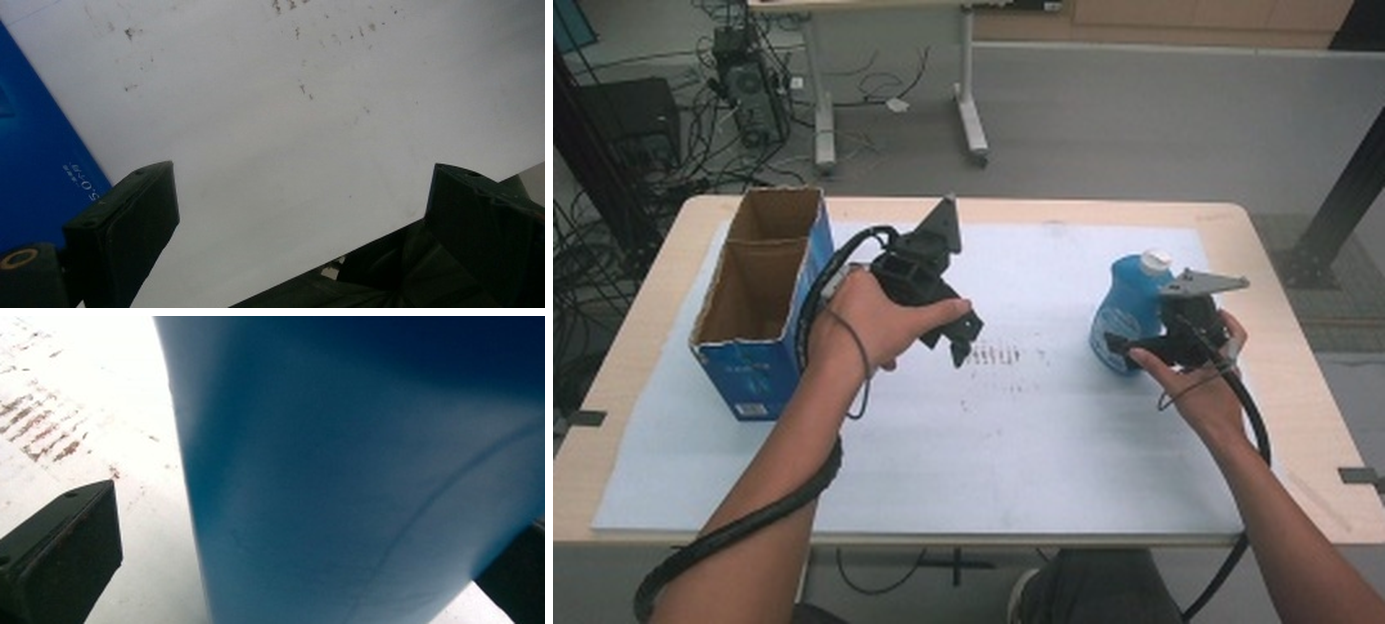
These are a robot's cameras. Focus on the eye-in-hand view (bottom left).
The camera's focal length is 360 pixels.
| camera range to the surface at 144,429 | 212 millimeters |
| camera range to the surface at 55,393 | 223 millimeters |
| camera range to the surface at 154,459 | 199 millimeters |
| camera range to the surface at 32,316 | 272 millimeters |
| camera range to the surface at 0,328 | 260 millimeters |
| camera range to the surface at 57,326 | 266 millimeters |
